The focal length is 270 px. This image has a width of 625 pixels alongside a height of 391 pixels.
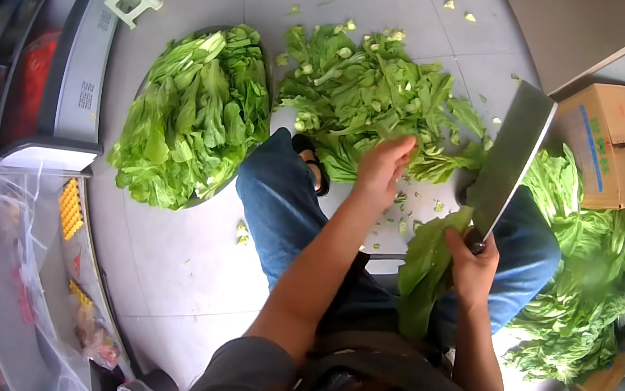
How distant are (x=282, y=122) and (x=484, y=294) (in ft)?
2.794

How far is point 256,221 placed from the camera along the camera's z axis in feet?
1.612

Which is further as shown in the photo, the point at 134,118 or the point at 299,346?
the point at 134,118

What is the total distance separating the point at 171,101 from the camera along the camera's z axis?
620 mm

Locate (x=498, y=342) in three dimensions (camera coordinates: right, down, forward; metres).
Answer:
(0.672, 0.546, 0.734)

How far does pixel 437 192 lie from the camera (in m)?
0.828

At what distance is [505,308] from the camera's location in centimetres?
39.9

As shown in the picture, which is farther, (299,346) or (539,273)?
(539,273)

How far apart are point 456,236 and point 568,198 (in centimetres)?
71.5

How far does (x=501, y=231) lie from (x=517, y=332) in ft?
1.797

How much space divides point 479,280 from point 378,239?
1.976 ft

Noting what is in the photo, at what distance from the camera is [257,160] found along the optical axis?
513 millimetres

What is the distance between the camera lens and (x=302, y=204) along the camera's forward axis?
19.33 inches

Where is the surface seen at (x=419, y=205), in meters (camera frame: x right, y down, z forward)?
(0.346, 0.031, 0.840)

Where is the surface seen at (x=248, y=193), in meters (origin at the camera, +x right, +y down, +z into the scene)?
(-0.119, -0.005, 0.494)

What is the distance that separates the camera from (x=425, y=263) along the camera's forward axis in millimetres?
336

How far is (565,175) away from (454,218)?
0.697m

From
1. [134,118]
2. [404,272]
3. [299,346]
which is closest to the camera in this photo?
[299,346]

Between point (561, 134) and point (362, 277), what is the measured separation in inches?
35.20

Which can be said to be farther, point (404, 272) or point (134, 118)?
point (134, 118)

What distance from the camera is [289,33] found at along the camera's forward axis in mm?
949

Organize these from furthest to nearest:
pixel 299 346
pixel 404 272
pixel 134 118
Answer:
pixel 134 118
pixel 404 272
pixel 299 346

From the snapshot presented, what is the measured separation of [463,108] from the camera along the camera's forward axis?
814mm
